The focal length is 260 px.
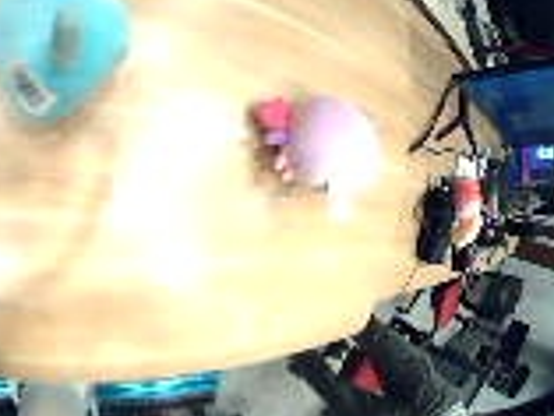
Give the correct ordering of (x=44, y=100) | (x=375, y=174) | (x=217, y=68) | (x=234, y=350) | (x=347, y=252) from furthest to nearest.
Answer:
1. (x=347, y=252)
2. (x=234, y=350)
3. (x=375, y=174)
4. (x=217, y=68)
5. (x=44, y=100)

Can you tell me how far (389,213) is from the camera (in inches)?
19.50

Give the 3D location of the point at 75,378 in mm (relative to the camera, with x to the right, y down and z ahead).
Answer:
(-220, 212, 221)

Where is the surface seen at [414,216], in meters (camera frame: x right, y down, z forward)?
(0.343, 0.023, 0.654)

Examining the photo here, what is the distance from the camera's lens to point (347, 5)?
1.190 feet

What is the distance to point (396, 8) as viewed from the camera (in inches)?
17.55

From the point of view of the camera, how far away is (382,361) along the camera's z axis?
1.021 metres

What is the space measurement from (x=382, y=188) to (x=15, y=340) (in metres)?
0.567

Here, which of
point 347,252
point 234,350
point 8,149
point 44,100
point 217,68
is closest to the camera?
point 44,100

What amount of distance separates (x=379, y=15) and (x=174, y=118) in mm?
422

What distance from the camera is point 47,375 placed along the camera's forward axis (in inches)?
7.86

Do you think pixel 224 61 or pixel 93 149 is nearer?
pixel 93 149

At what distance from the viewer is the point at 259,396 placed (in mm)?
1605

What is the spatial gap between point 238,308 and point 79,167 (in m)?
0.253

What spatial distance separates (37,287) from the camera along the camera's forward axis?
0.185 meters

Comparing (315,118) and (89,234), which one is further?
(315,118)

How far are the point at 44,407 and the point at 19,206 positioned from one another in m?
0.264

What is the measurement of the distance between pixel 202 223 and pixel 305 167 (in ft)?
0.403

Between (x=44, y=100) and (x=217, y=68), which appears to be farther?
(x=217, y=68)

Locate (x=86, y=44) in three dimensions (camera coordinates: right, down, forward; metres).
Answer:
(-0.116, -0.109, 0.123)

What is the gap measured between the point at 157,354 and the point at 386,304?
2190mm

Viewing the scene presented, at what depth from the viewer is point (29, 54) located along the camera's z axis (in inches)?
3.76

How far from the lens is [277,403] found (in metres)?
1.742
